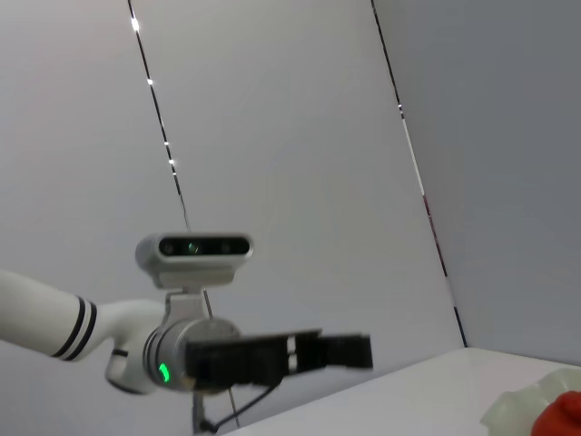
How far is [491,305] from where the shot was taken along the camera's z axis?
2.835ft

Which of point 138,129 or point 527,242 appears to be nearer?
point 527,242

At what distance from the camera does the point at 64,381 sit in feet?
2.590

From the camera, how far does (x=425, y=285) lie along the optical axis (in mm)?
948

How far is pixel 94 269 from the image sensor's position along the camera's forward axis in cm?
82.0

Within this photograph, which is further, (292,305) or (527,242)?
(292,305)

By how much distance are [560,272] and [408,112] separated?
0.375m

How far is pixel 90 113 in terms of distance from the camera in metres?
0.842

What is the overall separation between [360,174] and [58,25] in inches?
20.83

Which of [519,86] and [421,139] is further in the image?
[421,139]

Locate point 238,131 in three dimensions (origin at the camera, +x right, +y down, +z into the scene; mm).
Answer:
(-95, -143, 896)

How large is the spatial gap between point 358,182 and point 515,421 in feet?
1.654

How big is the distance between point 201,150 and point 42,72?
0.258m

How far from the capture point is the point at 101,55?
857 millimetres

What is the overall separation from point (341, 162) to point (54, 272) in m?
0.479

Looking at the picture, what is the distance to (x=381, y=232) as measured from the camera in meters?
0.938

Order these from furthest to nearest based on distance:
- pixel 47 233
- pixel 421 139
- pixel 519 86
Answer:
pixel 421 139, pixel 47 233, pixel 519 86

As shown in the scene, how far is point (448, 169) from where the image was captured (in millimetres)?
882

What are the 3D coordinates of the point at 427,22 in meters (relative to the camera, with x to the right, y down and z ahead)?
(0.200, -0.301, 0.849)

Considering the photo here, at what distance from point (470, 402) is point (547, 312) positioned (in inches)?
6.82

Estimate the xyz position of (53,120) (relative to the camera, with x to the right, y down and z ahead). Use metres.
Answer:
(-0.363, -0.147, 0.827)

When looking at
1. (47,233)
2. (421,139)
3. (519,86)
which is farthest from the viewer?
(421,139)

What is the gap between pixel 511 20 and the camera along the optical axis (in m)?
0.692
